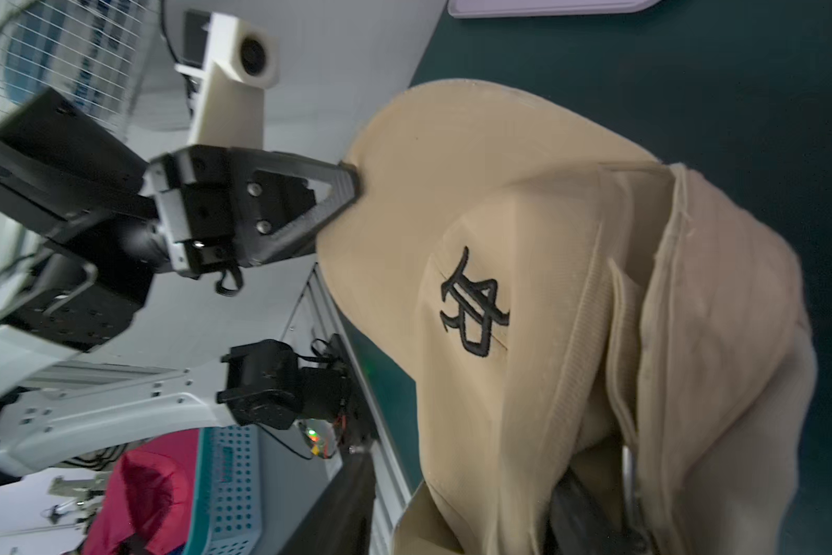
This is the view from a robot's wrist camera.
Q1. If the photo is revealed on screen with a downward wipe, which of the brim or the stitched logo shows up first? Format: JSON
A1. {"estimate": "the brim"}

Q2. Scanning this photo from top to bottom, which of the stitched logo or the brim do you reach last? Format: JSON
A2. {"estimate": "the stitched logo"}

